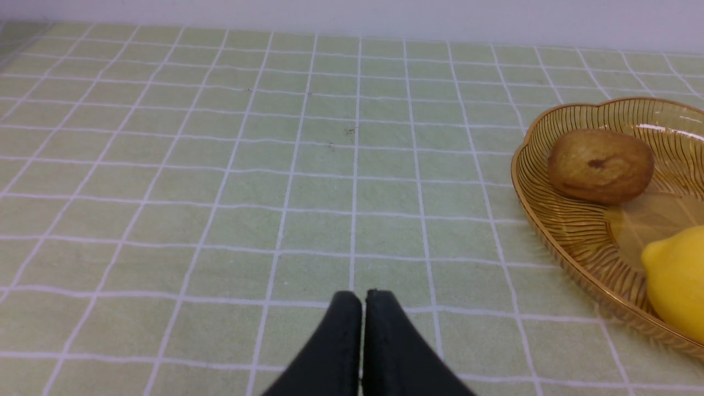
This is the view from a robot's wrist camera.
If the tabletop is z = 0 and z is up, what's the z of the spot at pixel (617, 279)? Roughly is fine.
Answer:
0 mm
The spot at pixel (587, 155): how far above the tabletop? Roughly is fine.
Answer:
42 mm
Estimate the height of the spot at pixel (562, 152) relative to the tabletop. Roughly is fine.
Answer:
35 mm
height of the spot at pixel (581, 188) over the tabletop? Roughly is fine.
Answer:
19 mm
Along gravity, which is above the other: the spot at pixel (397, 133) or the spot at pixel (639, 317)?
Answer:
the spot at pixel (639, 317)
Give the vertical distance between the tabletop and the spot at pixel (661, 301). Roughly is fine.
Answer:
24 mm
